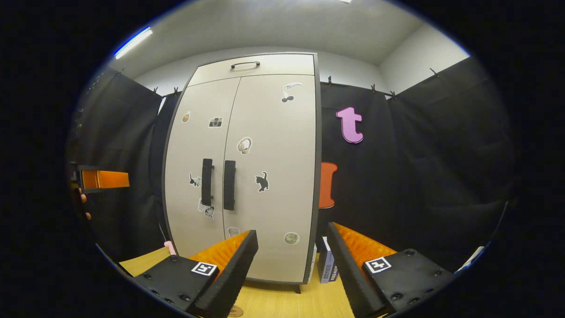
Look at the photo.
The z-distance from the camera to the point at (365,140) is 90.0 centimeters.
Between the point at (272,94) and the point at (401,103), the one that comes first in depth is the point at (272,94).
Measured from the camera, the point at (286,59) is 50.0 centimeters away.
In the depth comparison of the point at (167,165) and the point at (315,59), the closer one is the point at (167,165).
